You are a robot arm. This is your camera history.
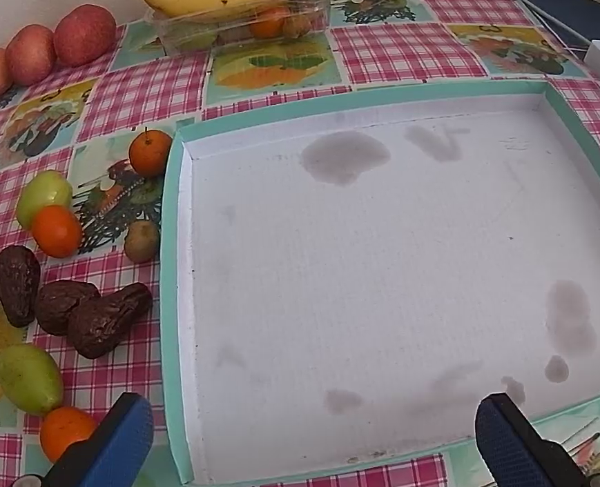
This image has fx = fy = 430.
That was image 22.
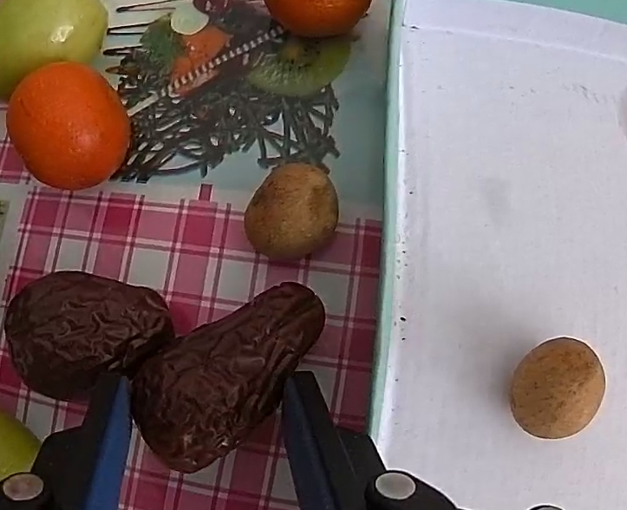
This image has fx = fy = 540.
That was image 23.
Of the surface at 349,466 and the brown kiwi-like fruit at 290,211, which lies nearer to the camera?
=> The surface at 349,466.
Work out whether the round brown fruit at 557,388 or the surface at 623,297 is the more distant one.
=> The surface at 623,297.
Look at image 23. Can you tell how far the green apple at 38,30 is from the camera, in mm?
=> 137 mm.
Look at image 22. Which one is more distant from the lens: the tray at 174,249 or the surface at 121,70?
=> The surface at 121,70.
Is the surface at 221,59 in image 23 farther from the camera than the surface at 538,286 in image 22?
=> No.
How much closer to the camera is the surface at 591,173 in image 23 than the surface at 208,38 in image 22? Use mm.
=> 227 mm.
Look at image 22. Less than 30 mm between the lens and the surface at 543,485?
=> No.
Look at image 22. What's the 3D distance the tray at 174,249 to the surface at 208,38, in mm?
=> 253 mm.
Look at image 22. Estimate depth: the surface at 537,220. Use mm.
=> 249 mm.
